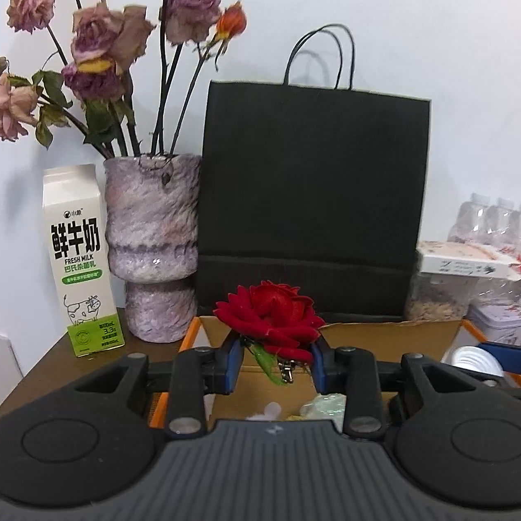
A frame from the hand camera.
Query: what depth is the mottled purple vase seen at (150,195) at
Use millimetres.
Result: Approximately 311 mm.
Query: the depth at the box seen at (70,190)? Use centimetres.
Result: Approximately 28.7 cm.
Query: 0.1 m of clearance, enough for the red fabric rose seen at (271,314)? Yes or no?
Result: Yes.
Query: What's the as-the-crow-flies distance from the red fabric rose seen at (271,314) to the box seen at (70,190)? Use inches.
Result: Approximately 11.7 in.
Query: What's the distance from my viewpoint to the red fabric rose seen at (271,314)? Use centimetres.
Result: Approximately 13.4 cm.
